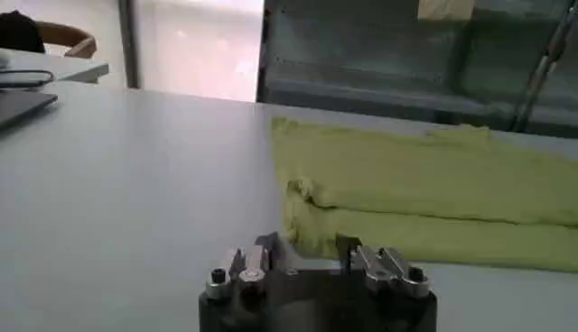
1. Could you tell me how far apart the surface at (121, 197) and the surface at (158, 56) really are? Answer in cm. Leave out the unit.
154.8
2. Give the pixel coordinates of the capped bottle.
not found
3. Compare the surface at (536, 69) with the surface at (220, 142): which one is closer to the camera?
surface at (220, 142)
4. Point to the shirt, then give the depth in cm.
(424, 194), 32.1 cm
